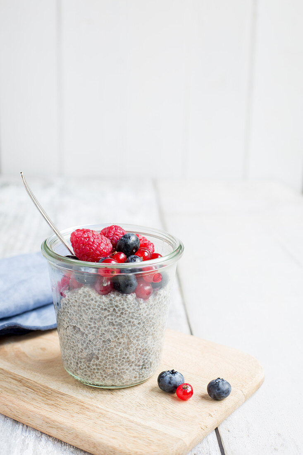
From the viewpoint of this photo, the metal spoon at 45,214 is 43.1 centimetres away.
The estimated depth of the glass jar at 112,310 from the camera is 40.7 centimetres.
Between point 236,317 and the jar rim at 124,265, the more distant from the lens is point 236,317.
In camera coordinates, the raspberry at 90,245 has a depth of 41.7 centimetres.
